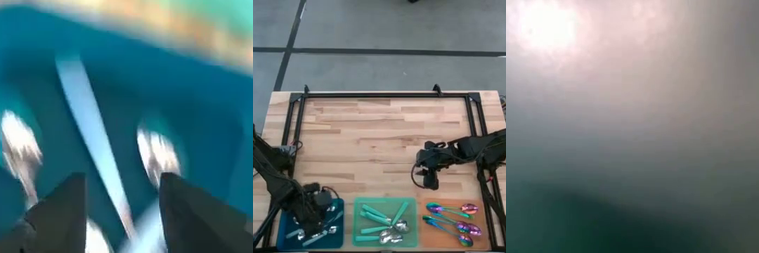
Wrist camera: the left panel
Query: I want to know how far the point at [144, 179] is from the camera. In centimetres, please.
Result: 21.7 cm
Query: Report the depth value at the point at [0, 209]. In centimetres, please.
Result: 19.1 cm
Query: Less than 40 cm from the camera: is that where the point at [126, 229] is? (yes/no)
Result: yes
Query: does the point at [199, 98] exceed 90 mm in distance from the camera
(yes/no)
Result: yes
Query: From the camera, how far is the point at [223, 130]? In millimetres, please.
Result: 232 mm
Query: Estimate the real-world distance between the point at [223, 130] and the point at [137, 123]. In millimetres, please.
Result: 59 mm
